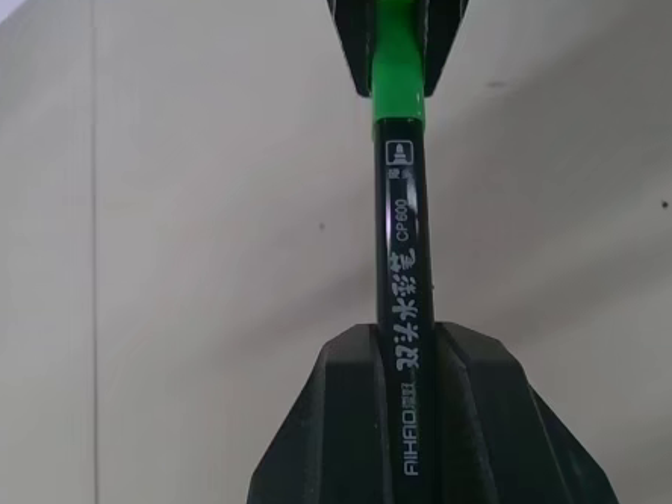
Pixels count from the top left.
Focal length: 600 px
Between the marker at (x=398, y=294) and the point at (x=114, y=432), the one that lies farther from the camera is the point at (x=114, y=432).
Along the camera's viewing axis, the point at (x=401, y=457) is 7.9 cm out.
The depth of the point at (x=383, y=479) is 6.1 cm.
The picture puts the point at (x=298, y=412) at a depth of 7.4 cm.
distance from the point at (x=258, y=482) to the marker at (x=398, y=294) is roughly 3.7 cm
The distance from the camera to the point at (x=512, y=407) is 6.9 cm.
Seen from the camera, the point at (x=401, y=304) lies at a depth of 9.0 cm.
